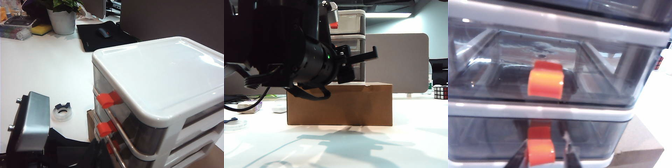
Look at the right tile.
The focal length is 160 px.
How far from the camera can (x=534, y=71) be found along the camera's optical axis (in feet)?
0.255

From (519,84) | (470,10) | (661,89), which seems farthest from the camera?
(661,89)

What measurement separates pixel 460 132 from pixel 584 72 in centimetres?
8.5

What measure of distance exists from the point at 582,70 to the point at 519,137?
6.0 centimetres

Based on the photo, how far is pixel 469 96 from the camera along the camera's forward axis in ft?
0.288

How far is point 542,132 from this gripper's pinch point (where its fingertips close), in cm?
1.0

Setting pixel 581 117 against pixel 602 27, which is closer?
pixel 602 27

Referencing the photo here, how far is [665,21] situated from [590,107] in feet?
0.196

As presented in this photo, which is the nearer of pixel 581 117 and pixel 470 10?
pixel 470 10

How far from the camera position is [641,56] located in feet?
0.281

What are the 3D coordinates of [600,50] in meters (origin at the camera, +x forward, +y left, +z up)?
(0.082, -0.019, 0.018)

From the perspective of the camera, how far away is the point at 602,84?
93 millimetres

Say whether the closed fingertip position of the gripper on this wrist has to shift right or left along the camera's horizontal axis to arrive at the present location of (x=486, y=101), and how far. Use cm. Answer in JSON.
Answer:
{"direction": "left", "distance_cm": 3.4}

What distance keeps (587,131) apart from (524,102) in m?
0.047

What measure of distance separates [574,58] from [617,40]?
2.3 centimetres

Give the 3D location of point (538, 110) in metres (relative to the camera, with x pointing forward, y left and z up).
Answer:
(0.093, 0.014, -0.015)

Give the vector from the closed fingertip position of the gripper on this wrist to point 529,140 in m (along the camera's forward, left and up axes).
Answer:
(0.001, 0.011, 0.004)

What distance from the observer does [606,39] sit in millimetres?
78

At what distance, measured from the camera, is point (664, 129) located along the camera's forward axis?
1.106 feet

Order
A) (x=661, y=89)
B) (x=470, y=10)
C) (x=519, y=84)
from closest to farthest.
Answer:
(x=470, y=10) < (x=519, y=84) < (x=661, y=89)

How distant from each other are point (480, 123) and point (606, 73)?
3.19 inches

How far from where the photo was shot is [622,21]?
0.251 ft

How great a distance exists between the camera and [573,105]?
9.6 centimetres

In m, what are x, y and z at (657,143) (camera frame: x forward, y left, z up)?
(0.157, -0.093, -0.058)

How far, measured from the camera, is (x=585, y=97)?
95mm

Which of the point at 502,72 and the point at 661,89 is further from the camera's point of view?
the point at 661,89

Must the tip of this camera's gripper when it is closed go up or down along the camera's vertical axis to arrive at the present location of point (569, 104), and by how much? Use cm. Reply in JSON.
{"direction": "up", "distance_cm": 2.6}
